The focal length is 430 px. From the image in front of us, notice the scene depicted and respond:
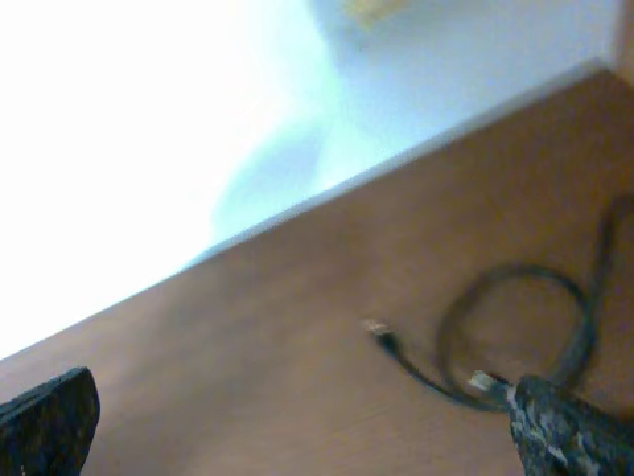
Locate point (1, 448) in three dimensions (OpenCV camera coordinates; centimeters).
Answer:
(-4.8, 3.2, 6.4)

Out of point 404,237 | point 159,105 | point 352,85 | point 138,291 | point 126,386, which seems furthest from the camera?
point 138,291

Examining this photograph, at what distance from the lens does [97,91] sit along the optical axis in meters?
0.316

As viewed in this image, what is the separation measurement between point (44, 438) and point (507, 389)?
302mm

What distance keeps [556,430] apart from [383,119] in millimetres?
359

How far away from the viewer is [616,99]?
38.4cm

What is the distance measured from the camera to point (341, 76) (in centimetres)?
35.8

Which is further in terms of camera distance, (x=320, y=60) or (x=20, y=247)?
(x=20, y=247)

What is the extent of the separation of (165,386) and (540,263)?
354 millimetres

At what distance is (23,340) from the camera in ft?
1.729

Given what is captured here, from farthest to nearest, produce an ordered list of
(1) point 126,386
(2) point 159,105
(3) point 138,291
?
(3) point 138,291
(1) point 126,386
(2) point 159,105

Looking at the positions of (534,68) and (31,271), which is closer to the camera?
(534,68)

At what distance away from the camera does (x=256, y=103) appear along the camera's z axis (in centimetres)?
35.9

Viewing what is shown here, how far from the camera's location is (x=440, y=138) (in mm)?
436

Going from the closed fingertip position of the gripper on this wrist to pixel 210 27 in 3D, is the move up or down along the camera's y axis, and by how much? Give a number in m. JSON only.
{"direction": "up", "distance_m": 0.185}

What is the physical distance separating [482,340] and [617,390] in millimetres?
87

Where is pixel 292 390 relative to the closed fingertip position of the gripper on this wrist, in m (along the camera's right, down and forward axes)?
(-0.019, 0.094, 0.268)

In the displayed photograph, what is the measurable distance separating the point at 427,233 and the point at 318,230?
0.356 feet

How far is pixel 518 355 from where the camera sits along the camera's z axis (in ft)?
1.023

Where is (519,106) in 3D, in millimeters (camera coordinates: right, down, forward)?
(197, -128, 418)

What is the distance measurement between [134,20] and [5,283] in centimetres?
32.9

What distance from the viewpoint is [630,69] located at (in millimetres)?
390

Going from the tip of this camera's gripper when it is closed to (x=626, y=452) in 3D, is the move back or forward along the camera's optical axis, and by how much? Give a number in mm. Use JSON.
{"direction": "back", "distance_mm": 31}

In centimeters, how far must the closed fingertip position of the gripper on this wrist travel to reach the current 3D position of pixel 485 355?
26.4

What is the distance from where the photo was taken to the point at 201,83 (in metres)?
0.334

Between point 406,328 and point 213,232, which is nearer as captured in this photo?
point 406,328

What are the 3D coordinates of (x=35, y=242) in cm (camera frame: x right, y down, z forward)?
(-27.8, 0.5, 41.4)
